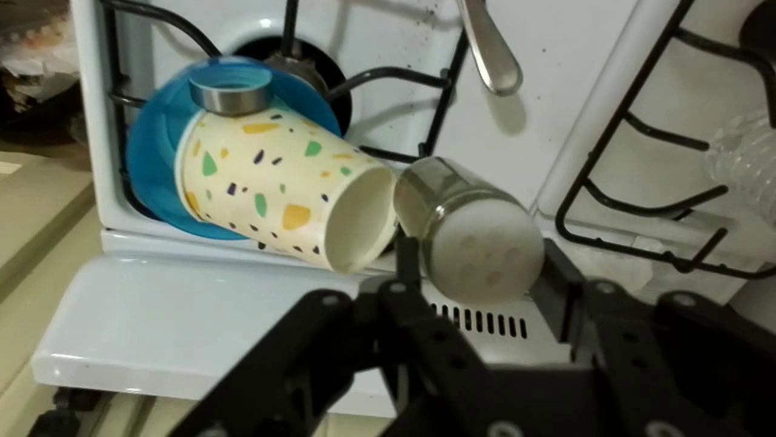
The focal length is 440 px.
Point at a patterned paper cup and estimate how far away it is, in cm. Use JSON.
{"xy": [276, 181], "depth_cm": 21.8}
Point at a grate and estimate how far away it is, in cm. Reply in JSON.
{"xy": [470, 320], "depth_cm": 42.4}
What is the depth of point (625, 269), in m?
0.418
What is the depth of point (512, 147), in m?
0.343
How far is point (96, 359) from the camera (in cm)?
31.6
